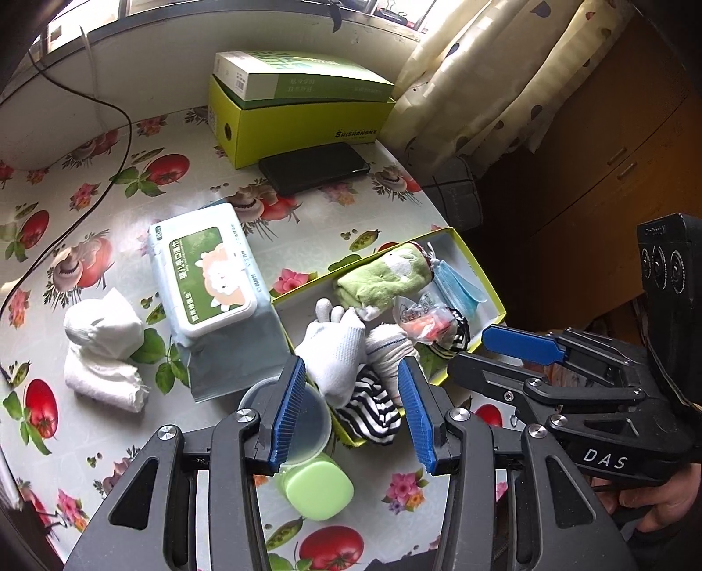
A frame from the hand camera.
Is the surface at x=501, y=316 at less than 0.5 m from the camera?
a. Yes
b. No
a

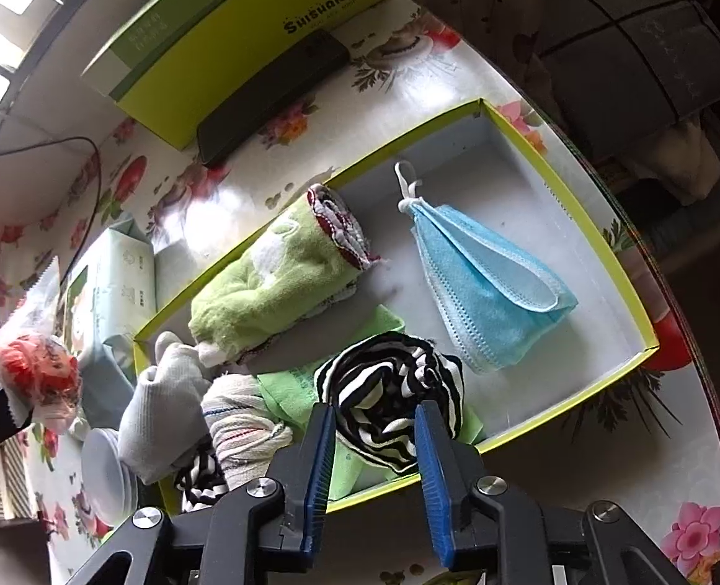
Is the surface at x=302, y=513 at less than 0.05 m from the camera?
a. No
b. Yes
a

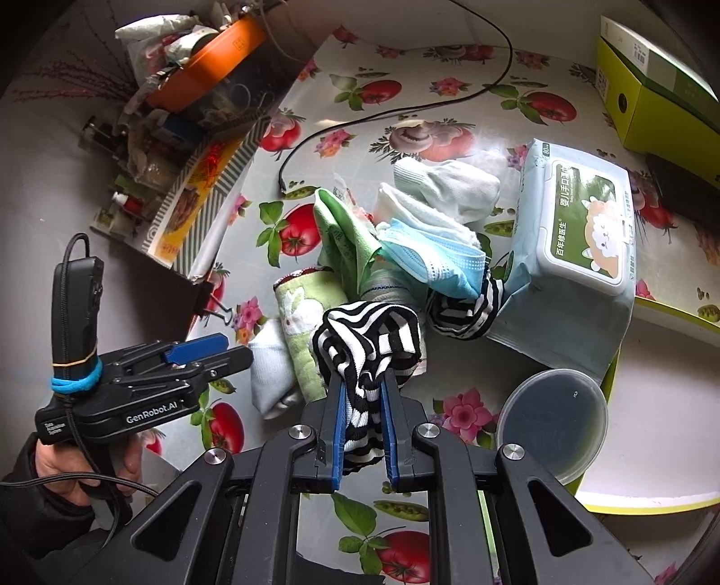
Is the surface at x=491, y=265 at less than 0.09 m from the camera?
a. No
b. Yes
a

